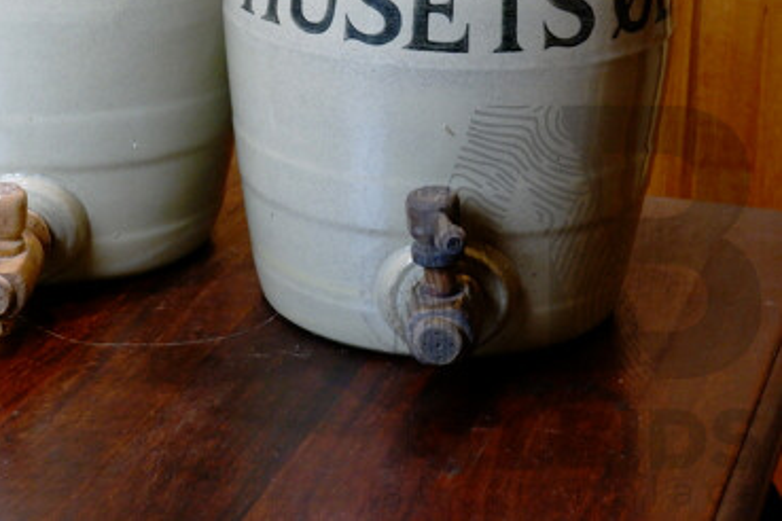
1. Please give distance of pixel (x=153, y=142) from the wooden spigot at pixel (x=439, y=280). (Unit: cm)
20 centimeters
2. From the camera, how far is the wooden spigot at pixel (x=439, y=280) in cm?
130 centimeters
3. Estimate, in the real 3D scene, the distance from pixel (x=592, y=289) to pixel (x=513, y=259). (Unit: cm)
6 centimeters
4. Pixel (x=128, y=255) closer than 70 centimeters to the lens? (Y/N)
N
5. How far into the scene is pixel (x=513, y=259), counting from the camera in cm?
134 centimeters
